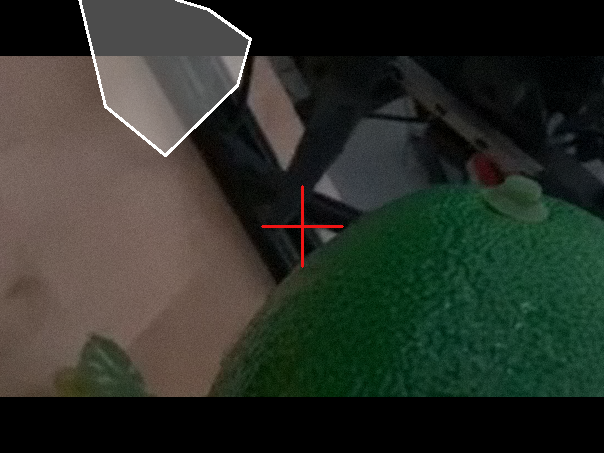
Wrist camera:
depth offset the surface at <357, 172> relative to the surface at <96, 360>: 240 cm
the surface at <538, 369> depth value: 7 cm
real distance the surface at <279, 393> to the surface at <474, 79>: 21 cm
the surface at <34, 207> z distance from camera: 46 cm
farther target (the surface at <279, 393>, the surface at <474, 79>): the surface at <474, 79>
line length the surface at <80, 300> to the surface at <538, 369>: 42 cm
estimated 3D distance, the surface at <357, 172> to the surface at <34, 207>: 236 cm
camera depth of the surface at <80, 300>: 46 cm
